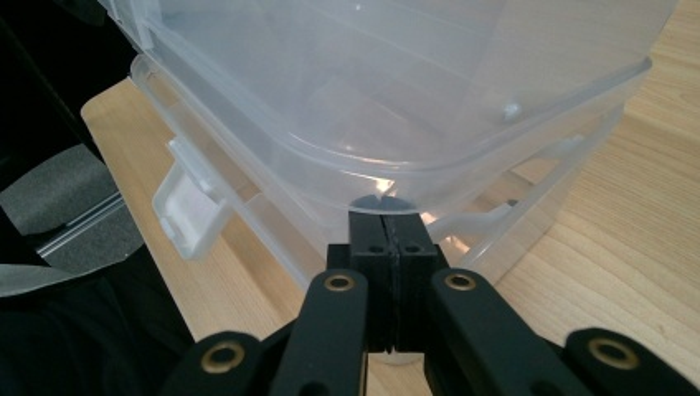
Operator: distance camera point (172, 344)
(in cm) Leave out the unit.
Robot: 31.0
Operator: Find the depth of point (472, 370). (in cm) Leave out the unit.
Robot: 5.2
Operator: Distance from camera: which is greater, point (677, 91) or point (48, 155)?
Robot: point (48, 155)
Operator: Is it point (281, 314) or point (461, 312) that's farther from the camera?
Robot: point (281, 314)
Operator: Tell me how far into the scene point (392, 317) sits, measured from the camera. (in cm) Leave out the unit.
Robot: 8.1
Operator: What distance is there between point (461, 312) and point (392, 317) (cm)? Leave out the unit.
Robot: 2.4
